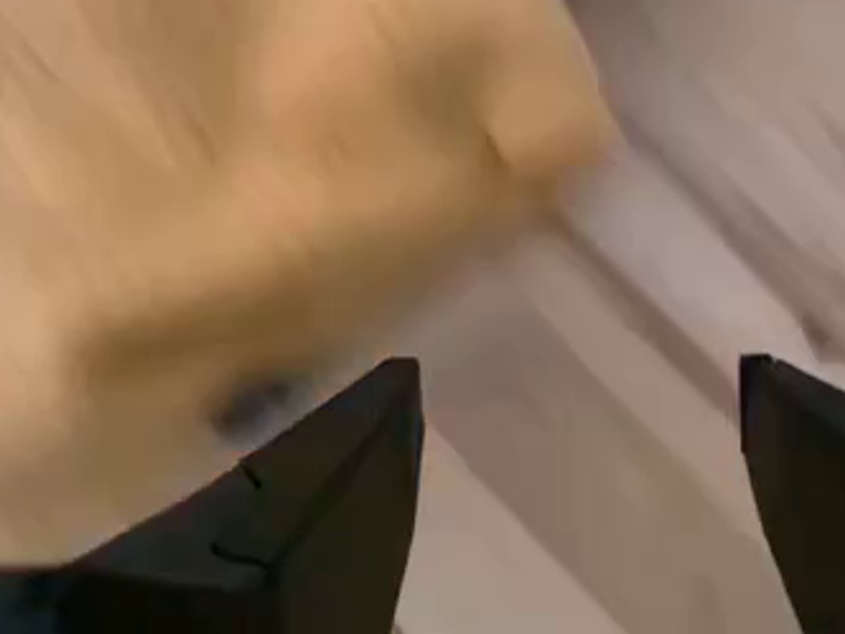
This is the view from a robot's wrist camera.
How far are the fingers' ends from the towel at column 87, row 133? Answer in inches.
4.9
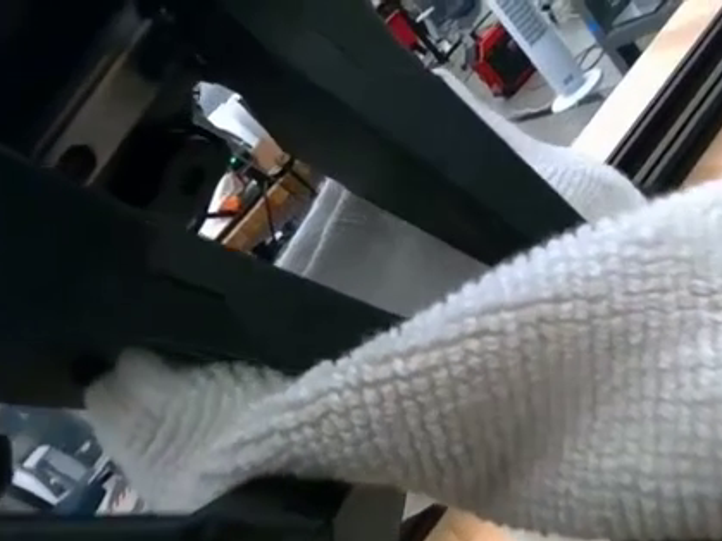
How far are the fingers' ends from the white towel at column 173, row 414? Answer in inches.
2.4
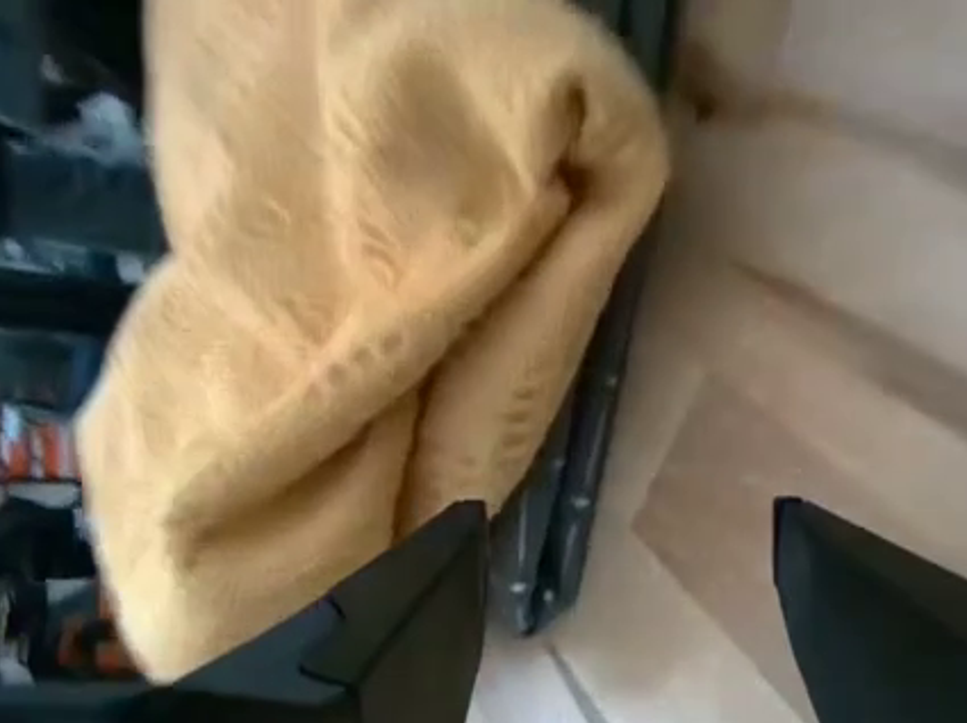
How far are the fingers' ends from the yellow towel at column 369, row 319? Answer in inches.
3.2
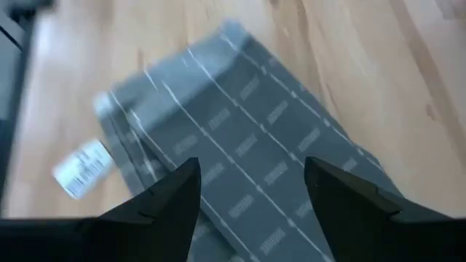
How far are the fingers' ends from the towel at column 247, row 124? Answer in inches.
2.9
